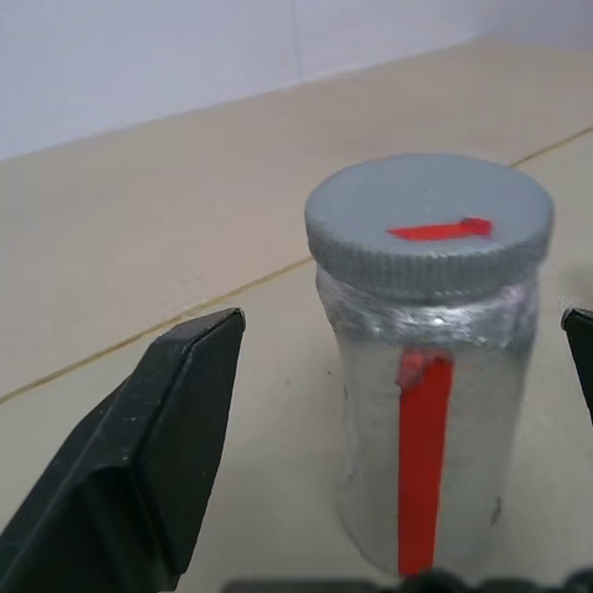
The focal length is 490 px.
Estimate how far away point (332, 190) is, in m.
0.10
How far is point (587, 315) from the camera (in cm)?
9.1
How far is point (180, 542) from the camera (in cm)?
6.9
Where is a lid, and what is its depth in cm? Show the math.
Position in the image: (430, 225)
Edges: (307, 226), (550, 226)
Span in pixels = 550 - 307 = 243 px
Real span ~ 4.4 cm
Depth = focal length * real span / span in pixels = 490 * 4.4 / 243 = 8.9 cm
